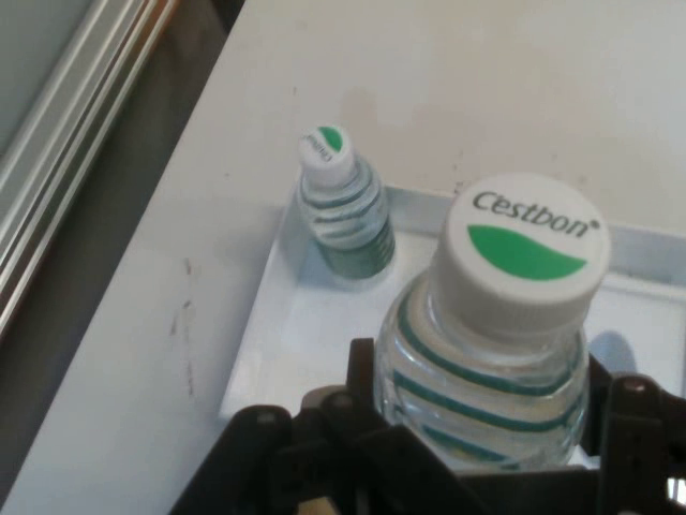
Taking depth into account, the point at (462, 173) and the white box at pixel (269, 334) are 222 mm apart.
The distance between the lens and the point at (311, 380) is 521 mm.
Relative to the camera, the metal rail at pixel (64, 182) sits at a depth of 682 mm.
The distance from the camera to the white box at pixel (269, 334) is 501 mm.
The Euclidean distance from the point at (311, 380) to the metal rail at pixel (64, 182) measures 356 mm.
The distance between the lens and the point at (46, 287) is 693 mm.
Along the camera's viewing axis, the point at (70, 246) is 731 mm out.
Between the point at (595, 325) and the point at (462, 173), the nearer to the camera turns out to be the point at (595, 325).
